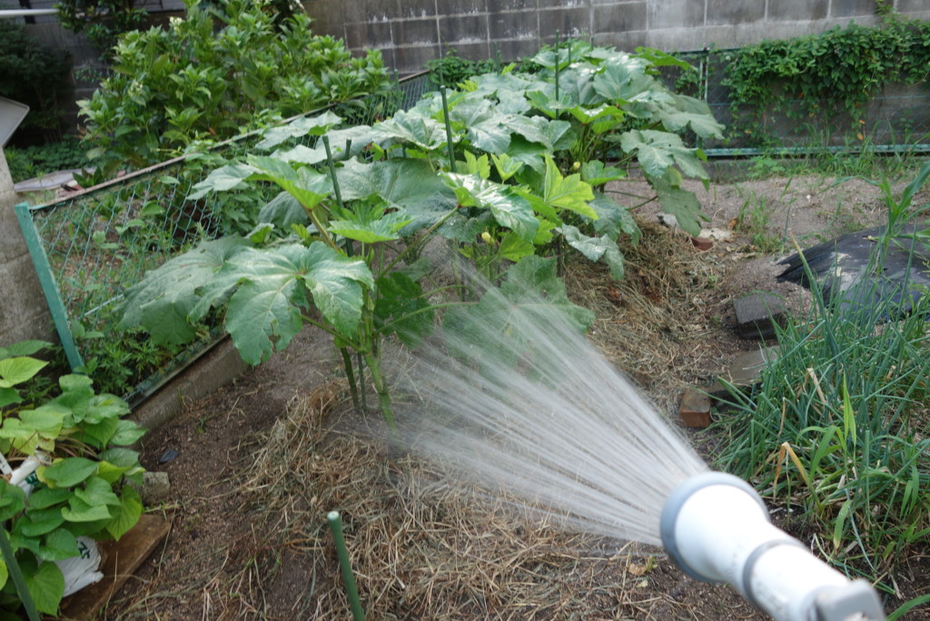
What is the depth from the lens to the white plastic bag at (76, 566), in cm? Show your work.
Edges: (78, 537), (89, 585)
Physical span parallel to the image plane ≈ 14.7 cm
Span in pixels = √((89 − 78)² + (585 − 537)²) = 49 px
Focal length ≈ 640 px
Depth = focal length × physical span / span in pixels = 640 × 14.7 / 49 = 192.0 cm
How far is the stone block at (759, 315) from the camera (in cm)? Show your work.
Edges: (733, 309), (787, 309)
Physical span parallel to the image plane ≈ 23.9 cm
Span in pixels = 787 − 733 = 54 px
Depth = focal length × physical span / span in pixels = 640 × 23.9 / 54 = 283.3 cm
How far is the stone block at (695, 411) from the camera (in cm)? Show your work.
Edges: (693, 388), (693, 428)
Physical span parallel to the image plane ≈ 14.2 cm
Span in pixels = 428 − 388 = 40 px
Depth = focal length × physical span / span in pixels = 640 × 14.2 / 40 = 227.2 cm
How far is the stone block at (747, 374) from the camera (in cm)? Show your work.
Edges: (774, 345), (724, 398)
Physical span parallel to the image plane ≈ 26.9 cm
Span in pixels = √((774 − 724)² + (398 − 345)²) = 73 px
Depth = focal length × physical span / span in pixels = 640 × 26.9 / 73 = 235.8 cm
